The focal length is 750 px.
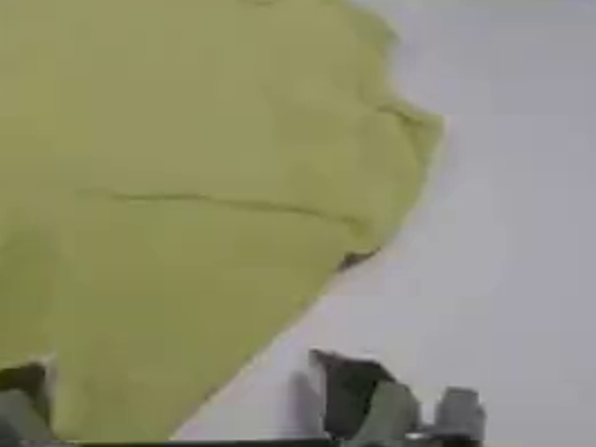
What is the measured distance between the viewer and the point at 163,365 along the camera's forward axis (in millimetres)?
232

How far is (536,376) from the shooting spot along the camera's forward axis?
25.5cm

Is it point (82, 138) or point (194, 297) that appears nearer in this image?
point (194, 297)

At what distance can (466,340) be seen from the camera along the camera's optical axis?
265 mm

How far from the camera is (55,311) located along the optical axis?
0.24m

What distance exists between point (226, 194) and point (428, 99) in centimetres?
17.3

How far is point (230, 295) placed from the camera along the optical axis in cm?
26.3

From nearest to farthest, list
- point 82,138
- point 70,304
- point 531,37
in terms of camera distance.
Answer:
point 70,304 → point 82,138 → point 531,37

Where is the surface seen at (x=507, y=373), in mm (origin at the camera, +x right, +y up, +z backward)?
(66, -48, -254)

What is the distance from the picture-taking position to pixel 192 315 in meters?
0.25

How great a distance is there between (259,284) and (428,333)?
60 millimetres

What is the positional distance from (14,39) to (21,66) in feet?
0.15

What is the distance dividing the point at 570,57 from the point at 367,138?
0.723 ft

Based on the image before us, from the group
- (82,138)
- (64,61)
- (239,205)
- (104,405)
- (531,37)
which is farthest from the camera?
(531,37)

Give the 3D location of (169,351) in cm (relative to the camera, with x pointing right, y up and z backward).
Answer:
(-4.2, -4.1, -23.7)

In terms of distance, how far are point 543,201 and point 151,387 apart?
0.21 metres

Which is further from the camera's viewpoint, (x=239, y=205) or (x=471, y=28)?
(x=471, y=28)

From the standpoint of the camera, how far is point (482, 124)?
420mm

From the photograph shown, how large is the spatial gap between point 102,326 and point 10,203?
84 millimetres

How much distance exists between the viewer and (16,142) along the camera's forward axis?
335mm

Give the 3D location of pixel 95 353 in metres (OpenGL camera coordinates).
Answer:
(-0.065, -0.042, -0.231)

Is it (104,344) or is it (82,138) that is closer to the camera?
(104,344)

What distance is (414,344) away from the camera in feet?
0.85
